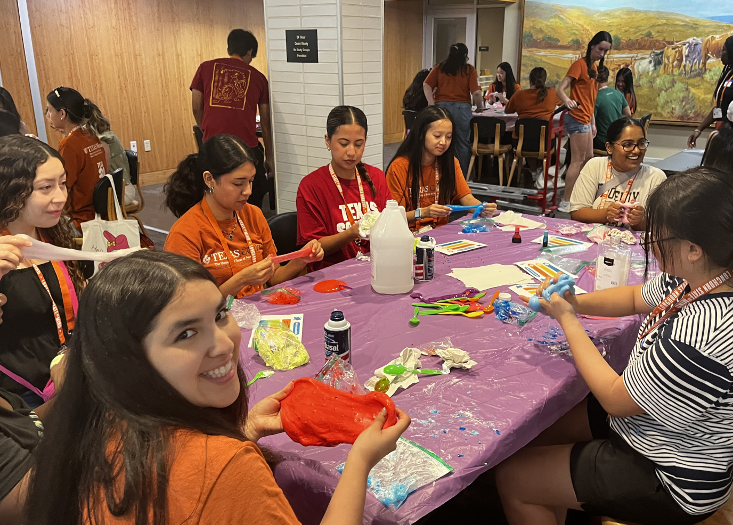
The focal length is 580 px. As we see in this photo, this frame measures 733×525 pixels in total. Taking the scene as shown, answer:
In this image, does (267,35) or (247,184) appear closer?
(247,184)

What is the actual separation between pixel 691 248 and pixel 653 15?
835 centimetres

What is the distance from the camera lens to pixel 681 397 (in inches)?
50.3

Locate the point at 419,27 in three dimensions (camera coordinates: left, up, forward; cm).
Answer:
(-101, 446, 1096)

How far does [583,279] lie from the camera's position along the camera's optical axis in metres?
2.31

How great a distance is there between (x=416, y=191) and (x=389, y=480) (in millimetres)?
2203

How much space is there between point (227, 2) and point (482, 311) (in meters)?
7.49

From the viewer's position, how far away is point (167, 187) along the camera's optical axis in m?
2.51

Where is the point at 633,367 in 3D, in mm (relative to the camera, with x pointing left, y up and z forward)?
(-639, -252, 1376)

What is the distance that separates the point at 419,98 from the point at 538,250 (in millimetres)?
4896

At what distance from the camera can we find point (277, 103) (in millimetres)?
4860

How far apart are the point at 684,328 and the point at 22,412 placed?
4.82ft

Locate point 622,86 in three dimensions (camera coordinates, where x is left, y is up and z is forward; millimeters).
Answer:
(-3543, 2438, 7905)

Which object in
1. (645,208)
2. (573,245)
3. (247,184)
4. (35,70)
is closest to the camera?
(645,208)

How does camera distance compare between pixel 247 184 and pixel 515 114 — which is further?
pixel 515 114

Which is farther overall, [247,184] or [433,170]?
[433,170]

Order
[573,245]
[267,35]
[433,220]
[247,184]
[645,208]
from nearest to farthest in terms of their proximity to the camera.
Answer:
[645,208], [247,184], [573,245], [433,220], [267,35]

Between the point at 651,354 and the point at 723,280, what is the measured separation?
0.24 meters

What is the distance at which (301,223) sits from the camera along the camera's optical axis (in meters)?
2.73

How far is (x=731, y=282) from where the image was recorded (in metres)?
1.33

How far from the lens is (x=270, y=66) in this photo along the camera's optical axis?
478 centimetres

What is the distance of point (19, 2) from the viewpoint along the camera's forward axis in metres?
6.21

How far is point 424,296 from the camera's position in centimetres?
212
